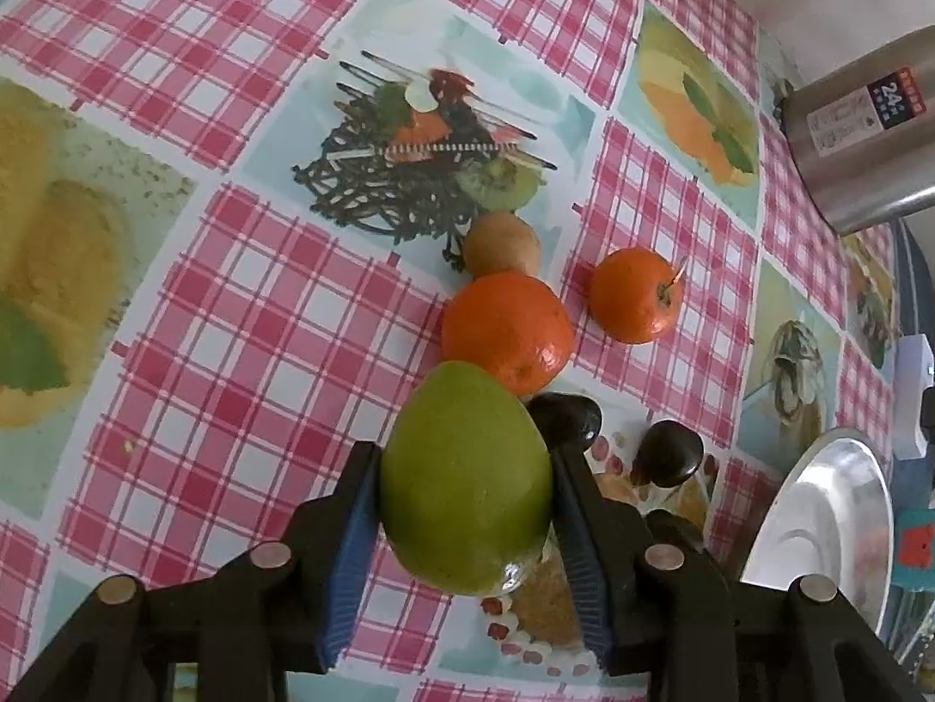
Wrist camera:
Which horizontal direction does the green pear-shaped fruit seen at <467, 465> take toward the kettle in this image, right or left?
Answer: Right.
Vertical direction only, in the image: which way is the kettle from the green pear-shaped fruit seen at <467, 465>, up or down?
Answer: Up.
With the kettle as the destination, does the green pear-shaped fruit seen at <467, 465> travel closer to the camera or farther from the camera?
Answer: Farther.
